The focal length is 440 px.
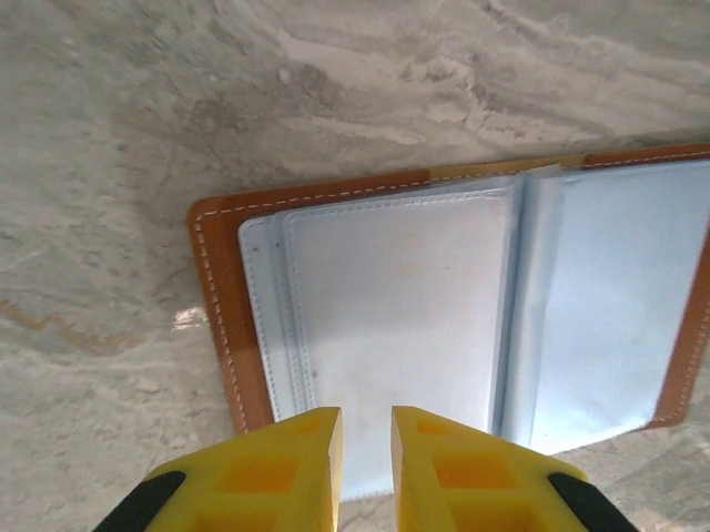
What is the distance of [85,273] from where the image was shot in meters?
0.100

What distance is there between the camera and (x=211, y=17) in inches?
3.40

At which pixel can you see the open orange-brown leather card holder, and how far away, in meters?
(388,310), 0.114 meters

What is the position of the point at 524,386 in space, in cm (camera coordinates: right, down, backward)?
(5.0, 3.7, -13.3)

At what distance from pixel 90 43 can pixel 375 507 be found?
0.159 m

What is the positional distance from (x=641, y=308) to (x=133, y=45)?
0.503ft

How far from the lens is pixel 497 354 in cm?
12.8

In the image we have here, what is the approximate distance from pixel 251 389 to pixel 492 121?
94mm

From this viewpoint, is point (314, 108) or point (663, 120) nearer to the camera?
point (314, 108)

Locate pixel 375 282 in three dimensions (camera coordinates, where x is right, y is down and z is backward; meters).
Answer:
(0.004, 0.004, -0.111)

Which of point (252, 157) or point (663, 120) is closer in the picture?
point (252, 157)

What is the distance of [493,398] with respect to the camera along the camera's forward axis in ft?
0.440

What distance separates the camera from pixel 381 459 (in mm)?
134

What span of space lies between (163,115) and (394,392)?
0.091m

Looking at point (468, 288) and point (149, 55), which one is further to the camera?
point (468, 288)

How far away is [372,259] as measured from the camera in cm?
10.9

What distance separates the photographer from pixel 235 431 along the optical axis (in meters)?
0.124

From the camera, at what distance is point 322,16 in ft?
0.298
